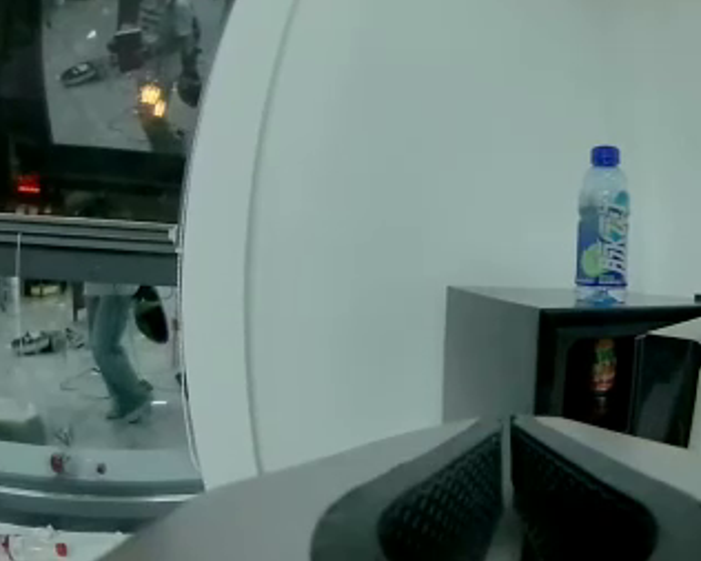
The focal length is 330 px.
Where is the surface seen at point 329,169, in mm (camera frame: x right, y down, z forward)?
(-43, -188, 585)

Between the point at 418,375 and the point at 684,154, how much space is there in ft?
2.972

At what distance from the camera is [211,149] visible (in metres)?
0.527

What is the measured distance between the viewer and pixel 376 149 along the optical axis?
59.6 centimetres

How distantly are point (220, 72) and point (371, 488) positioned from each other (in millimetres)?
623

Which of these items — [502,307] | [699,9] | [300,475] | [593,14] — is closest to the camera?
[300,475]

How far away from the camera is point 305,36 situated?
55.3cm

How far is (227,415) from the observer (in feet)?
1.838

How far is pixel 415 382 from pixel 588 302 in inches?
15.35

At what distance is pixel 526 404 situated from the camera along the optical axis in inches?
11.60

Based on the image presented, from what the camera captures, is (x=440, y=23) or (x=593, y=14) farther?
(x=593, y=14)

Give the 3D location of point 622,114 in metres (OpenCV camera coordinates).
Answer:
(0.763, -0.506, 0.685)

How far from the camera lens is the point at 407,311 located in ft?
2.060

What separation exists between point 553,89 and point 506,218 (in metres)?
0.402

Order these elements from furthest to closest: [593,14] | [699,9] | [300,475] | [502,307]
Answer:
1. [593,14]
2. [699,9]
3. [502,307]
4. [300,475]

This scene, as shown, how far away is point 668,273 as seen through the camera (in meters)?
0.613

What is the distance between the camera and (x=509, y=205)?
2.170 feet

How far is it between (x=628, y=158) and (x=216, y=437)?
1.165 meters

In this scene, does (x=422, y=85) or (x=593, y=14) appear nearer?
(x=422, y=85)

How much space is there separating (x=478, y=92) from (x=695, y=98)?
64.8cm

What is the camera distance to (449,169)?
0.627 meters

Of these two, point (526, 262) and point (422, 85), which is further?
point (526, 262)

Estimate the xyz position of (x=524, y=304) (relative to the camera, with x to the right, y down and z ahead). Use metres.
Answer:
(0.172, 0.028, 0.309)
